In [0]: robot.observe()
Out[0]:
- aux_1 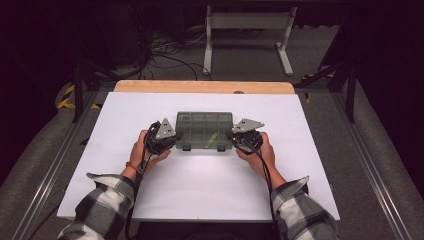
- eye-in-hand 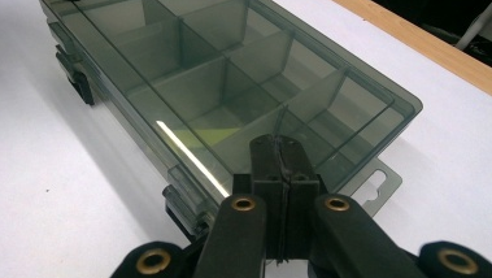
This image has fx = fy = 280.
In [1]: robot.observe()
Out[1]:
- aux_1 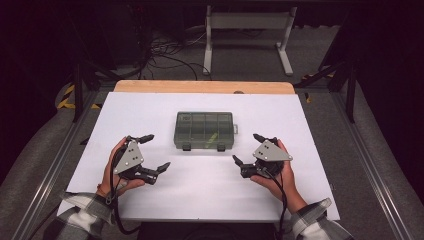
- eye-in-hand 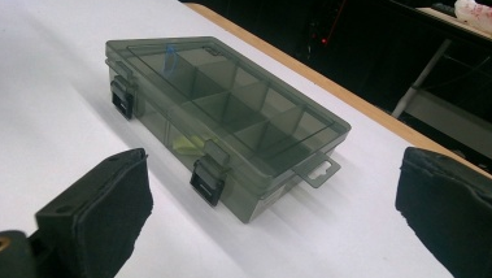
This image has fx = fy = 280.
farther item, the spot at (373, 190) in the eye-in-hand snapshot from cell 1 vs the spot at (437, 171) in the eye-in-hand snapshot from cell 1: The spot at (373, 190) in the eye-in-hand snapshot from cell 1.
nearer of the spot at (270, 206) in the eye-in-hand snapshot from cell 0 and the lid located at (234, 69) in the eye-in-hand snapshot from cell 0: The spot at (270, 206) in the eye-in-hand snapshot from cell 0.
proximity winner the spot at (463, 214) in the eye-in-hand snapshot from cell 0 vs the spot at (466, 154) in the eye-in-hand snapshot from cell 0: The spot at (463, 214) in the eye-in-hand snapshot from cell 0.
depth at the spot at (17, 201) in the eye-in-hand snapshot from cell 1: 17.2 centimeters.
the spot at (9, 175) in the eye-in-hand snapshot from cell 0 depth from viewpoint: 15.0 centimeters.
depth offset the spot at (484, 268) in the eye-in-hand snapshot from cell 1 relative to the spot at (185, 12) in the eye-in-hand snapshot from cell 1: -47.7 centimeters.
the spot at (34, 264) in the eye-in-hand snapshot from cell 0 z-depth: 12.6 centimeters.
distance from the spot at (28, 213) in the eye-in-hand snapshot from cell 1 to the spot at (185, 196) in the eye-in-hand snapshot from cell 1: 9.4 centimeters.
